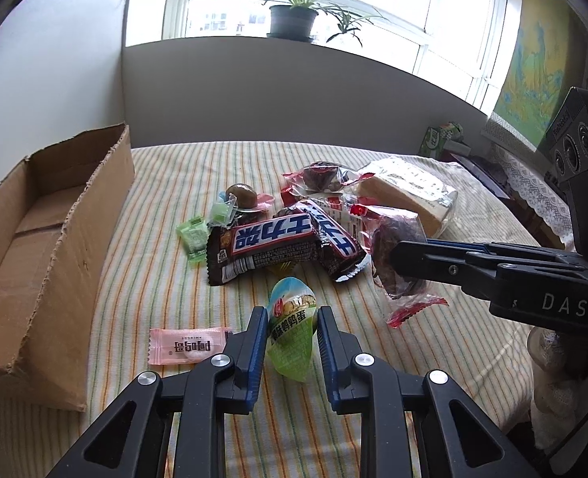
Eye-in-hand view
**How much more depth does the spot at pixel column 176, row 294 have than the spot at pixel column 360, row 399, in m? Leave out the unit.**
0.076

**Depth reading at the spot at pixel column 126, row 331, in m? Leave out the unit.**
0.113

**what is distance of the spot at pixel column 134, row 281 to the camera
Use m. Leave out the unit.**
0.139

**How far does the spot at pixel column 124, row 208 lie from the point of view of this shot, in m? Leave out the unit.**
0.193

